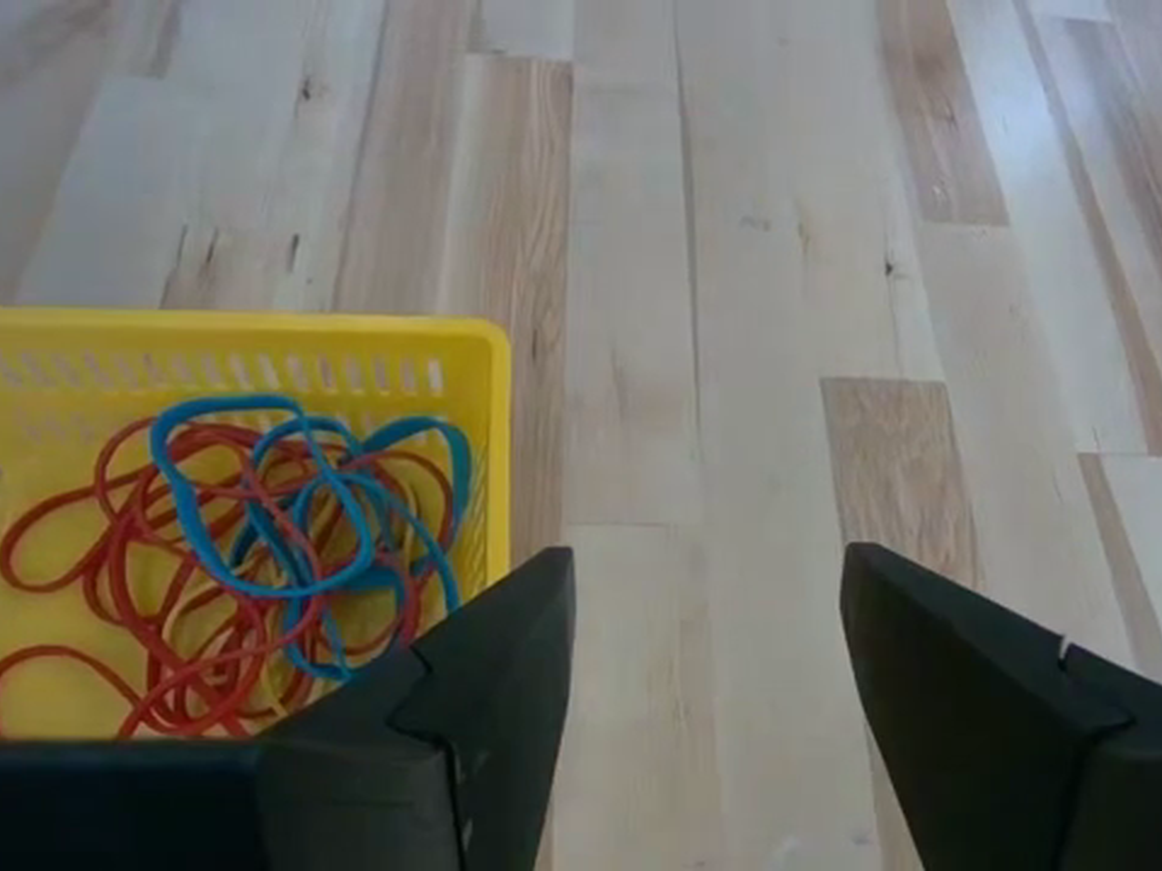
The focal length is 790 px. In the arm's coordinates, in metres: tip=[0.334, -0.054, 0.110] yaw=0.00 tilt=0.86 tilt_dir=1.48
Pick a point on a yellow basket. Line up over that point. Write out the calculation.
Yellow basket: pixel (3, 388)
Where the gripper would land: (640, 724)
Error right in the image ~ -0.169 m
Error up in the image ~ 0.072 m
Image right, in the arm's axes = (cos(yaw), sin(yaw)) = (cos(0.00), sin(0.00)) = (1.000, 0.000)
Image up, in the arm's axes = (-sin(yaw), cos(yaw)) = (0.000, 1.000)
Move = error right * image right + error up * image up = -0.169 * (1.000, 0.000) + 0.072 * (0.000, 1.000) = (-0.169, 0.072) m
Goal = tip + move = (0.334, -0.054) + (-0.169, 0.072) = (0.165, 0.018) m
Length of the move = sqrt((-0.169)**2 + 0.072**2) = 0.184 m
Lined up already (within 0.02 m)? 0.184 >= 0.02, so no
